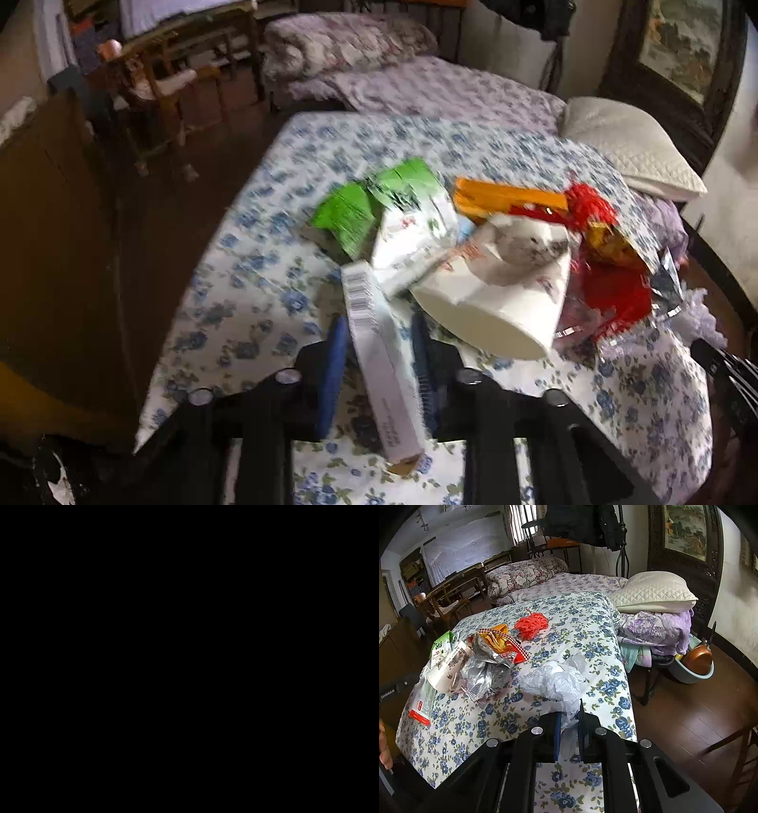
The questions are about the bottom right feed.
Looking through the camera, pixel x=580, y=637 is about 9.2 in away.
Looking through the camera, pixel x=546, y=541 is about 50.8 in away.
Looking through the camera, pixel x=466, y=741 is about 5.3 in away.
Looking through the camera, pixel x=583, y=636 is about 9.3 in away.
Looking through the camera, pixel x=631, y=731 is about 5.1 in away.
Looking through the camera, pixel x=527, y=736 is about 2.8 in away.
